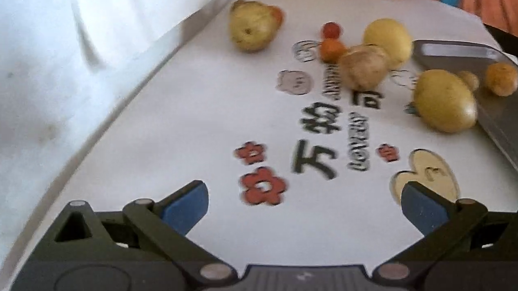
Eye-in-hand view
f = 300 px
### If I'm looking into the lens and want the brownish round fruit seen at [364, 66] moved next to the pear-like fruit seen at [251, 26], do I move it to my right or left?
right

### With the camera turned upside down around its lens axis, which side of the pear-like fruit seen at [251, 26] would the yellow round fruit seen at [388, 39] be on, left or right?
left

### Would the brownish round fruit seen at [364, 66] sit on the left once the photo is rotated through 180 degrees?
yes

